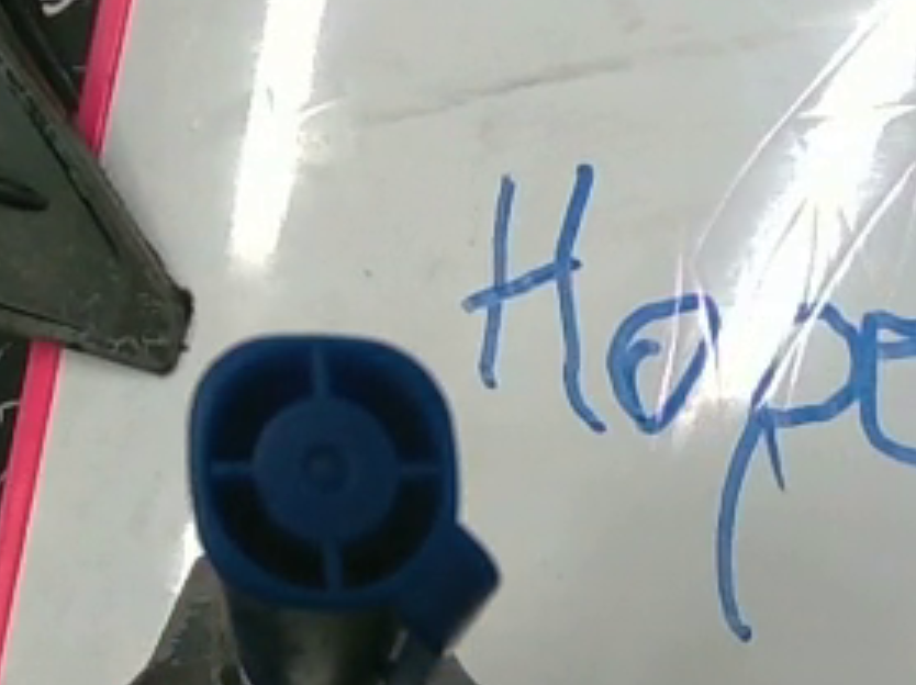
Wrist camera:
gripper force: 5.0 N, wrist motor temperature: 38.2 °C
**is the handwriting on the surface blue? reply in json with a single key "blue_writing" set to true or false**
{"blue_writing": true}

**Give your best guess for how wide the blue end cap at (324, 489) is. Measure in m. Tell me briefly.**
About 0.013 metres across.

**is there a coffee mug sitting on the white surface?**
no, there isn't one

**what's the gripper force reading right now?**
5.0 N

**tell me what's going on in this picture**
the camera is looking down at a shiny white surface with blue handwriting on the right and bright light reflections across it. a dark blue plastic end of some upright object sticks up near the bottom, and a dark pointed piece comes in from the left. there's a pinkish red strip along the left edge of the surface.

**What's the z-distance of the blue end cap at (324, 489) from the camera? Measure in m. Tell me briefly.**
About 0.063 metres.

